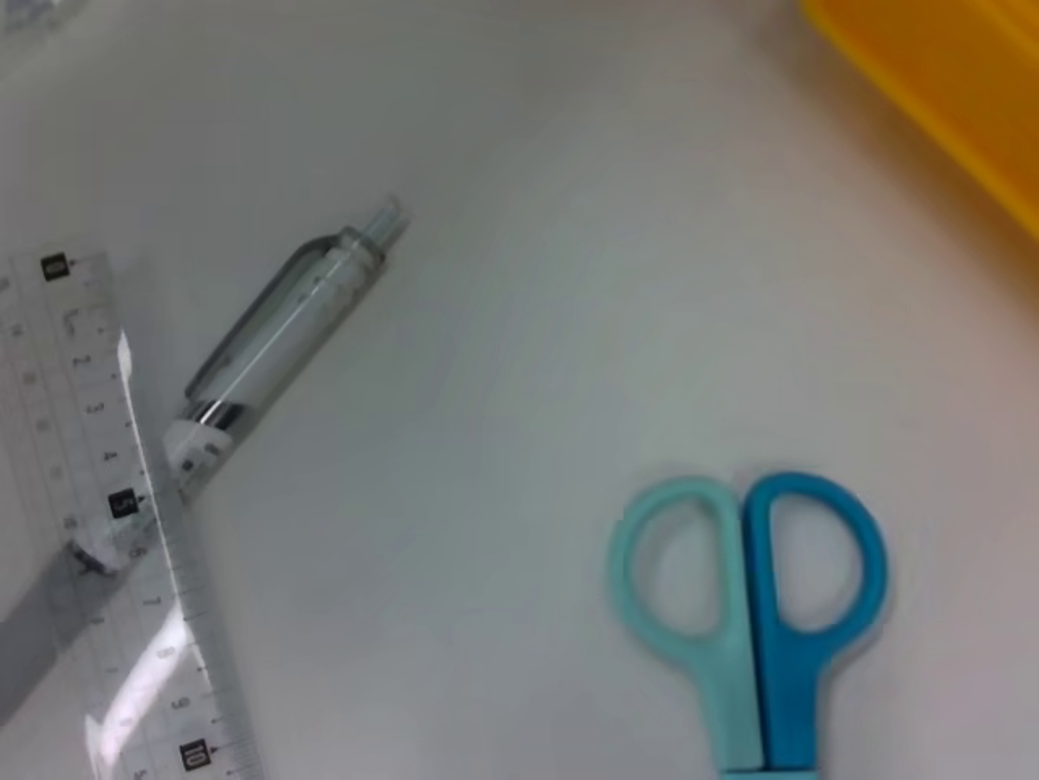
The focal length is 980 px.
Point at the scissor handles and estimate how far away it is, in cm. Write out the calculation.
Location: (757, 569)
Opposite edges: (755, 624), (876, 614)
Apparent span = sqrt((876 - 755)^2 + (624 - 614)^2) = 121 px
Physical span ≈ 2.3 cm
Depth = focal length * physical span / apparent span = 980 * 2.3 / 121 = 18.6 cm
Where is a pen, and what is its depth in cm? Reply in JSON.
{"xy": [276, 348], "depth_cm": 20.2}
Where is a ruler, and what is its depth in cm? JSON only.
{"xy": [138, 650], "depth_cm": 19.2}
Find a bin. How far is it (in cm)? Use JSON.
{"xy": [958, 83], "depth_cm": 17.1}
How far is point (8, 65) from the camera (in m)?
0.228
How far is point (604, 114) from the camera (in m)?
0.216
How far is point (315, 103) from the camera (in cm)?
22.1
